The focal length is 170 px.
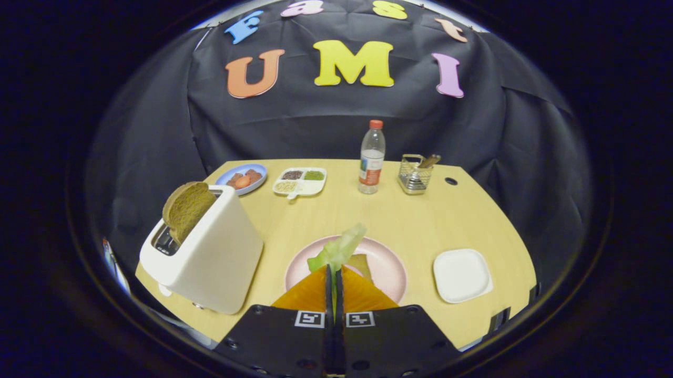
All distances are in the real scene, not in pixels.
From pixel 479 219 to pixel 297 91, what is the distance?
3.028 ft

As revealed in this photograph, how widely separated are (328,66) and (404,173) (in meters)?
0.643

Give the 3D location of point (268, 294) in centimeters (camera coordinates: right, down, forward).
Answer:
(-12.9, 20.8, 22.6)

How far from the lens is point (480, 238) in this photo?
1.075ft

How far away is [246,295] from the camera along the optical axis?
21.2 cm

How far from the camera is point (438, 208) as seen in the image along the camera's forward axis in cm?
45.0

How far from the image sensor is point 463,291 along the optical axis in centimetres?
20.9

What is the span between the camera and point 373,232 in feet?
1.228

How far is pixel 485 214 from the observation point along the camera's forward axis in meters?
0.409

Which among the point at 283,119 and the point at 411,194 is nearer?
the point at 411,194

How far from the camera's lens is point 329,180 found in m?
0.567

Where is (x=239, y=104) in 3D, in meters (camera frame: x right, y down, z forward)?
(-0.499, -0.496, 0.604)

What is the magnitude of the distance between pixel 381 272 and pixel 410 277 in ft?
0.209

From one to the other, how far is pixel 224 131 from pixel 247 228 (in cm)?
73.7

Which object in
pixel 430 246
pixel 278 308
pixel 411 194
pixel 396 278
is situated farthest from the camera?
pixel 411 194

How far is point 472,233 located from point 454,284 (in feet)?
0.656

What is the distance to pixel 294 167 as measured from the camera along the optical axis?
2.145ft

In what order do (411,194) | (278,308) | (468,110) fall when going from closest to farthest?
(278,308) → (411,194) → (468,110)

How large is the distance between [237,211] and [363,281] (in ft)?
0.730

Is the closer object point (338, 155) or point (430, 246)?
point (430, 246)

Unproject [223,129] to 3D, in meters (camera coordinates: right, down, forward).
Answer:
(-0.607, -0.375, 0.655)

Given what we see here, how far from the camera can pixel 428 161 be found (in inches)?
15.77

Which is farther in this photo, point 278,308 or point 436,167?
point 436,167
